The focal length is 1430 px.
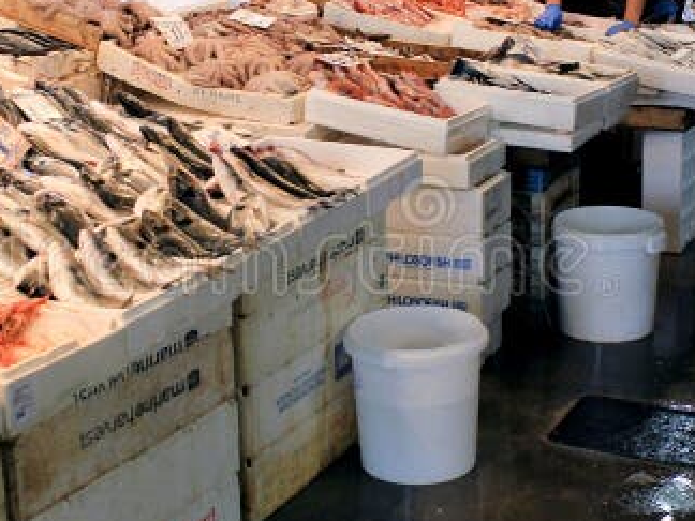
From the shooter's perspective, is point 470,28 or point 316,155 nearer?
point 316,155

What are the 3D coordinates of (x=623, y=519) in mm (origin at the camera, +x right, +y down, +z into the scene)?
(925, 872, 4880)

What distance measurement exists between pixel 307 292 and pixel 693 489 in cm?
152

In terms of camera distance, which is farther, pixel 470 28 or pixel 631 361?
pixel 470 28

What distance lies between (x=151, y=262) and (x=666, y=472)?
7.10ft

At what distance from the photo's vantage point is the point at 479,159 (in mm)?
5963

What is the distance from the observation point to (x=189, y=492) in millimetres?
4417

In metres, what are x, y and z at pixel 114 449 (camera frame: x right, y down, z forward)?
(-0.66, 0.53, 4.04)

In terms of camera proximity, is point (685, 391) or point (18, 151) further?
point (685, 391)

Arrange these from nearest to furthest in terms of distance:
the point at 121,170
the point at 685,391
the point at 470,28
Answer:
the point at 121,170
the point at 685,391
the point at 470,28

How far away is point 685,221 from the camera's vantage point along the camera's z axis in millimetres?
7916

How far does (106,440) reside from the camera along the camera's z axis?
3999mm

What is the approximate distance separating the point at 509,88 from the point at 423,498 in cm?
220

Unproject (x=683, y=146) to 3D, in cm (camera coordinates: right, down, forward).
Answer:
(177, -60, 764)

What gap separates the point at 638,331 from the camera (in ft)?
21.6

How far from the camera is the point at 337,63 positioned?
654 cm

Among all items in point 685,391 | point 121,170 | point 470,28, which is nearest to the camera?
point 121,170

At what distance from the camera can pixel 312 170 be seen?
526 centimetres

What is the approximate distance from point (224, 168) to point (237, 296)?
677mm

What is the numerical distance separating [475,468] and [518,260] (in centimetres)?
166

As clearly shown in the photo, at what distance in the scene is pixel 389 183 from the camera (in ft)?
17.7

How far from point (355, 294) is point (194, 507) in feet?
4.10

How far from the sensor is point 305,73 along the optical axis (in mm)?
6444
